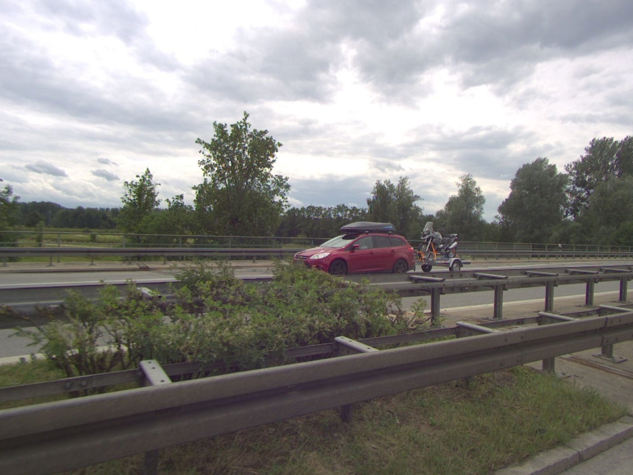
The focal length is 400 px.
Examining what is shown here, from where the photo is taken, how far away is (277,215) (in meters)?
34.8

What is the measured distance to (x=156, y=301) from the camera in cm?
295

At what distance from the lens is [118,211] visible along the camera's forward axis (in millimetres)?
50999

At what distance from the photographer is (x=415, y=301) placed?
12.4ft

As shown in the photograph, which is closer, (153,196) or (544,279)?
(544,279)

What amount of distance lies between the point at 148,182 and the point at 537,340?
172 feet

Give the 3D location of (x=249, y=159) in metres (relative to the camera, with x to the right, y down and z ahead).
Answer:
(-5.47, -6.04, 31.99)

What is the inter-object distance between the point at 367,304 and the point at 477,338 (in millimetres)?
866

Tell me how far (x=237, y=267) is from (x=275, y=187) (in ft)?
84.0

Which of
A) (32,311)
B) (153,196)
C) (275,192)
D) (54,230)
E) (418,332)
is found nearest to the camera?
(32,311)

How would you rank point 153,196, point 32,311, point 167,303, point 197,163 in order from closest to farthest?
point 32,311
point 167,303
point 197,163
point 153,196

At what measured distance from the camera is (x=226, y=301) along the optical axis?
320 cm

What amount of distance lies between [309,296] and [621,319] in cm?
345

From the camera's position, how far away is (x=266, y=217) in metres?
33.9

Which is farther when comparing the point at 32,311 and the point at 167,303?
the point at 167,303

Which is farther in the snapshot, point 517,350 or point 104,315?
point 517,350

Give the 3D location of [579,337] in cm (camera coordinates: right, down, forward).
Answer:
(255, 93, 404)

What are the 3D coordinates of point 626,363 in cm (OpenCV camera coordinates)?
(365, 143, 494)

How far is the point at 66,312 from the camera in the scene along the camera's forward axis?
8.69 feet

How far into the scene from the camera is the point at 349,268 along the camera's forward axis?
12.7 meters

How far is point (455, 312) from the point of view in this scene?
20.6ft

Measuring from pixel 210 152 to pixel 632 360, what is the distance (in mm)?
35888

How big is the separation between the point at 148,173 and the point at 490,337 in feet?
179
